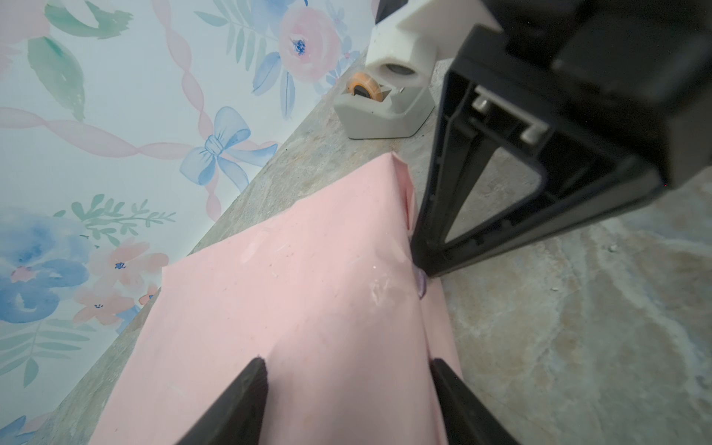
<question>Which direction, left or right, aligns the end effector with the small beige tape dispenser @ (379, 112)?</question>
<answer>Right.</answer>
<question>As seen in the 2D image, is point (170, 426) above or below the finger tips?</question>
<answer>In the 2D image, point (170, 426) is below the finger tips.</answer>
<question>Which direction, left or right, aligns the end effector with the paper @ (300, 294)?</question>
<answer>Left.</answer>
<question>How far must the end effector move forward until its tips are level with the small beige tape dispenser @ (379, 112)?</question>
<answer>9 inches.</answer>
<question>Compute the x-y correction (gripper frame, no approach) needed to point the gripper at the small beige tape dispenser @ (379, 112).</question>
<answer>You'd move 1 inch right and 3 inches up.</answer>
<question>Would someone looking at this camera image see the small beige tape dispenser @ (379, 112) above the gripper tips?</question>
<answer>Yes.</answer>
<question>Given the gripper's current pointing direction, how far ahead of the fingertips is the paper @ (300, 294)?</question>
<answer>1 inch.</answer>
